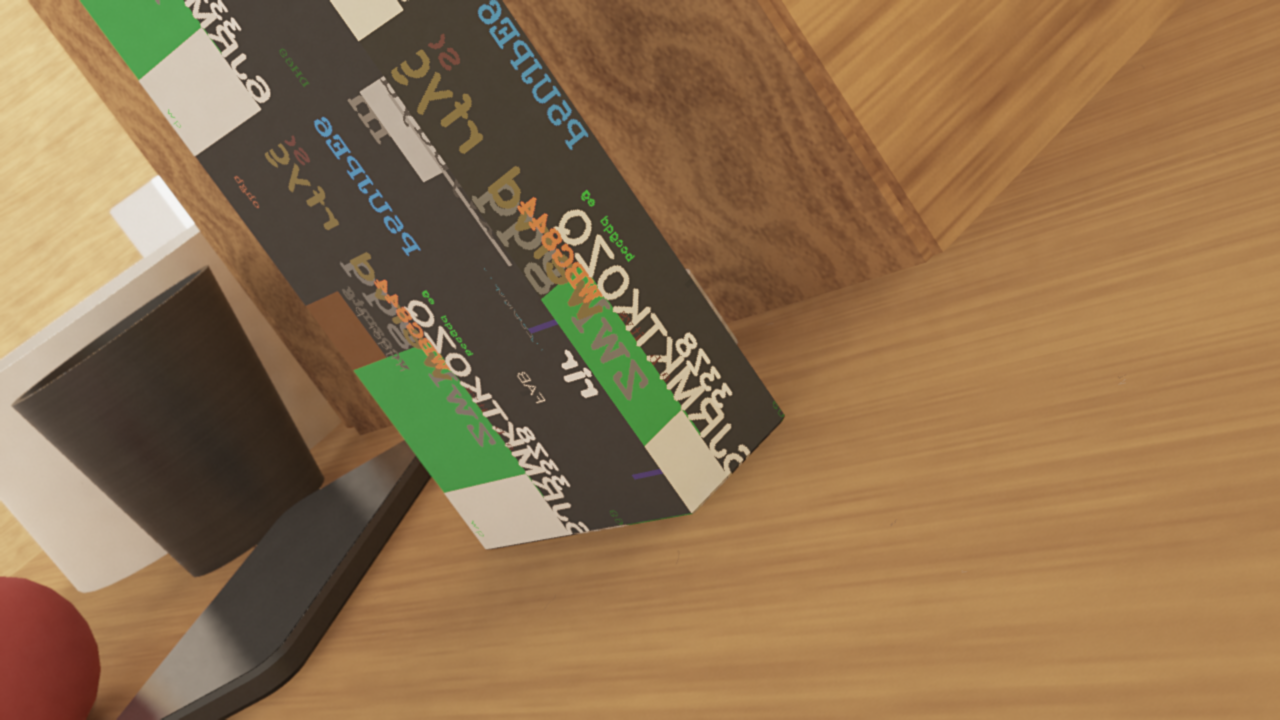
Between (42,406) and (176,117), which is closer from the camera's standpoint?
(176,117)

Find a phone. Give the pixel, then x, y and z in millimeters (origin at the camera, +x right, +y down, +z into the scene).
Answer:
[283,595], at (-99, 65, 513)

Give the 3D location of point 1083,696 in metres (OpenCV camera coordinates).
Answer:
(0.057, 0.043, 0.237)

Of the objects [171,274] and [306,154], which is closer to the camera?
[306,154]

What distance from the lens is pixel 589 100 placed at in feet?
1.617

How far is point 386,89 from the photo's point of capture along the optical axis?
1.204 ft

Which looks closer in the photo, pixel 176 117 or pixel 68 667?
pixel 176 117

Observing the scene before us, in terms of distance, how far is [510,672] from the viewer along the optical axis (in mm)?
374

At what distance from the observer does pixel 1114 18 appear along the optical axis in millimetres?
497

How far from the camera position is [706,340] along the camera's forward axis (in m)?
0.399

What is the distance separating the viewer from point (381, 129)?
37.7cm

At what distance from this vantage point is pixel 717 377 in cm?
39.9

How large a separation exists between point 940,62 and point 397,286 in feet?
0.484

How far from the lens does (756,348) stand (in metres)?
0.473

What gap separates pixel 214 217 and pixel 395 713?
0.320 m

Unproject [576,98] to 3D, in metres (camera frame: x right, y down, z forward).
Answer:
(-0.017, -0.070, 0.496)

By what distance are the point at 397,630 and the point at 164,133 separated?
277mm

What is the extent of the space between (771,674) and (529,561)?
141 mm
